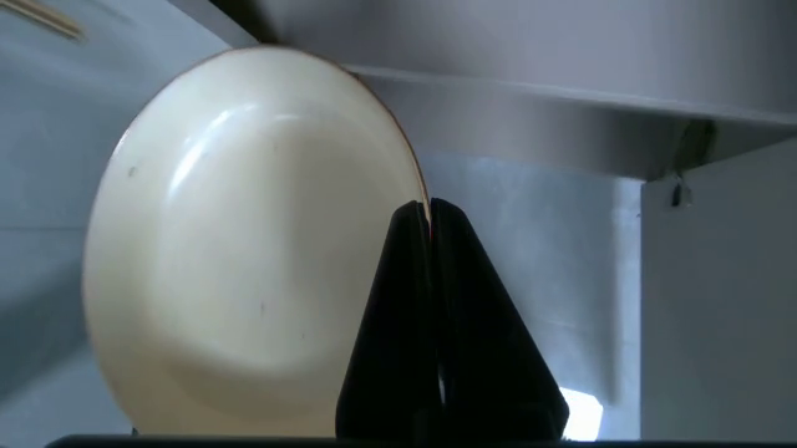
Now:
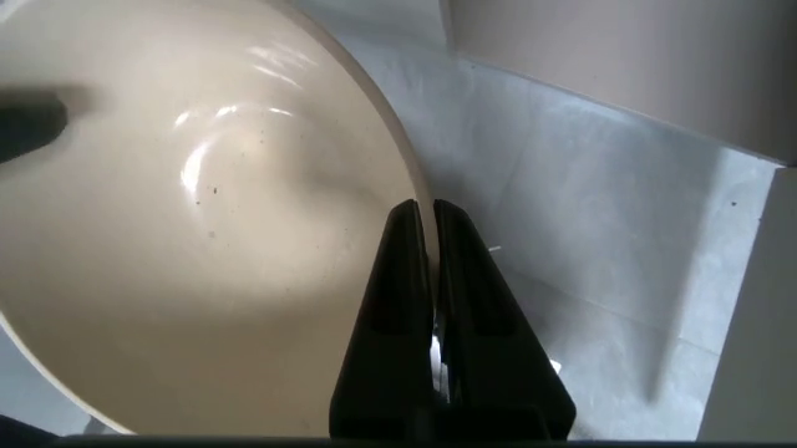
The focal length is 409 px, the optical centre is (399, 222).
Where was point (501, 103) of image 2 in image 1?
[433, 169]
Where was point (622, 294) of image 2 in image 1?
[565, 309]
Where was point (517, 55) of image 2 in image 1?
[425, 135]
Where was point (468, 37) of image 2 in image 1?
hidden
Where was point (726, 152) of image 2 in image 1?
[619, 180]
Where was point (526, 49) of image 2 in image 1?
[430, 129]
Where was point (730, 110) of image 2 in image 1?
[591, 149]
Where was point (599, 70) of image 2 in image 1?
[488, 135]
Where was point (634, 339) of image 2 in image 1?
[585, 347]
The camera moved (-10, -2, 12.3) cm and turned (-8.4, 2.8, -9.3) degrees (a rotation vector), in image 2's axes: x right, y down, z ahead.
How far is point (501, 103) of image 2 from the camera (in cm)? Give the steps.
Same point in image 1: (433, 169)
Lens distortion: small
Corrected for the turn = (433, 169) rotated by (8.4, -2.8, 9.3) degrees = (427, 112)
Shift in x = 427 - 501 = -74 px
Pixels from centre = 427 - 399 = 28 px
Depth = (focal length * move right - pixels from centre * move ahead) / shift = (409 * (-10) - 28 * 12.3) / (-74) = (-4090 - 344.4) / (-74) = -4434.4 / (-74) = 59.9 cm
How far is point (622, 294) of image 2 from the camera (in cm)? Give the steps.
Same point in image 1: (565, 309)
Lens distortion: small
Corrected for the turn = (565, 309) rotated by (8.4, -2.8, 9.3) degrees = (528, 270)
Shift in x = 528 - 622 = -94 px
Pixels from centre = 528 - 399 = 129 px
Depth = (focal length * move right - pixels from centre * move ahead) / shift = (409 * (-10) - 129 * 12.3) / (-94) = (-4090 - 1586.7) / (-94) = -5676.7 / (-94) = 60.4 cm
